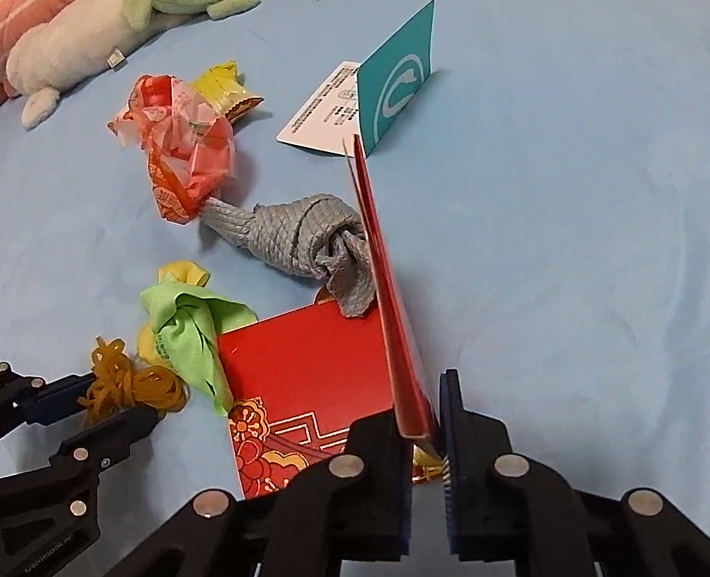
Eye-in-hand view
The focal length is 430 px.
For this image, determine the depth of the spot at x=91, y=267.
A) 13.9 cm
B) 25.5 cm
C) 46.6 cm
B
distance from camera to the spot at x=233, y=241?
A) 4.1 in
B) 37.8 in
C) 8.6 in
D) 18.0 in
C
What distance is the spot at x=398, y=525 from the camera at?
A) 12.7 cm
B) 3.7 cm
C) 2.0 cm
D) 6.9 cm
D
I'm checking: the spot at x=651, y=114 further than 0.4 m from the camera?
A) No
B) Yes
A
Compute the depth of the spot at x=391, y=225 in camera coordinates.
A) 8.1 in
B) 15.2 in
A
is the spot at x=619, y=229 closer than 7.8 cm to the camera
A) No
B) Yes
A
